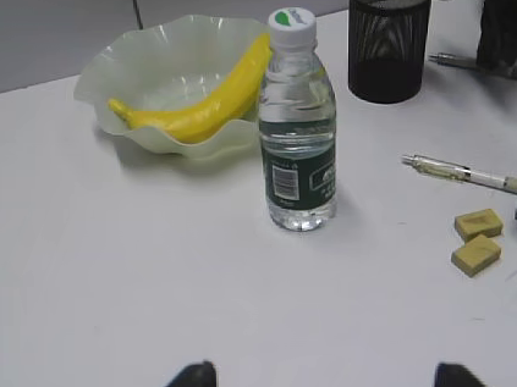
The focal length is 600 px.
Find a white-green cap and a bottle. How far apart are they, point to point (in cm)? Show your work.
White-green cap: at (291, 23), depth ≈ 38.4 cm
Bottle: at (297, 108), depth ≈ 41.3 cm
Difference in the image plane ≈ 4.7 cm
Depth difference = 41.3 - 38.4 = 2.9 cm
Straight-line distance = √(difference in the image plane² + depth difference²) = √(4.7² + 2.9²) = 5.5 cm
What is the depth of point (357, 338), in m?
0.418
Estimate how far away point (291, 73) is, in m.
0.402
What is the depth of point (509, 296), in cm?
44.0
